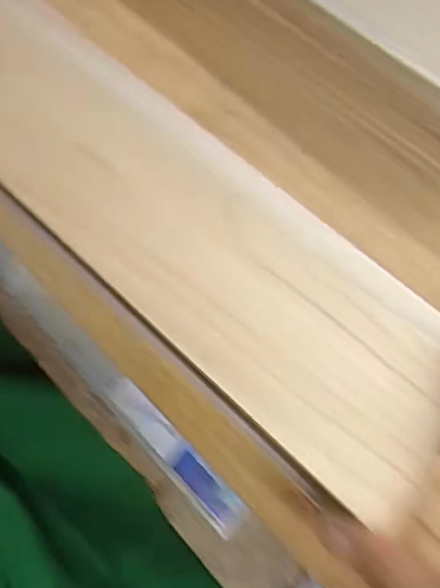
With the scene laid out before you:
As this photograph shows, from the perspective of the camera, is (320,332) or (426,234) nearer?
(320,332)

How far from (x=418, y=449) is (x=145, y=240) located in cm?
15.1

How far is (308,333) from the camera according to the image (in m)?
0.259

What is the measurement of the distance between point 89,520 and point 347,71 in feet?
1.270

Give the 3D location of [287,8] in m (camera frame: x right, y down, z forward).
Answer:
(0.049, -0.207, 0.373)

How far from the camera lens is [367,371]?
0.257m

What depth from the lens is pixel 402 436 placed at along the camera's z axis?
0.813 ft

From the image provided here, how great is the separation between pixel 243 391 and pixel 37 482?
0.840 ft

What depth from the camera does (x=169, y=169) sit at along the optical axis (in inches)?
10.73

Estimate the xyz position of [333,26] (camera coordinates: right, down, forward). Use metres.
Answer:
(0.080, -0.189, 0.367)

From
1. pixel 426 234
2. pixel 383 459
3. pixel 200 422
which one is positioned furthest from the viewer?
pixel 426 234

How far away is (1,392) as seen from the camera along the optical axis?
0.411 meters

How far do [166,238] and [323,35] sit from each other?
0.705 feet

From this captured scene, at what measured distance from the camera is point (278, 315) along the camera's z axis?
261 millimetres

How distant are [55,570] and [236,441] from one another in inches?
5.78

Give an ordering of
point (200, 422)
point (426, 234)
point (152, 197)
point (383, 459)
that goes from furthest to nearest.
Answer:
point (426, 234) > point (200, 422) > point (152, 197) > point (383, 459)

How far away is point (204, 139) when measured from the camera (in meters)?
0.279

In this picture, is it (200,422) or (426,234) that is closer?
(200,422)

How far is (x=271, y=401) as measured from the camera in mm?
248

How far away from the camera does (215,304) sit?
26.0 centimetres

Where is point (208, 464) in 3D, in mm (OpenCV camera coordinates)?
(-9, 101, 343)

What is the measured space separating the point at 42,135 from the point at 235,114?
0.561 ft
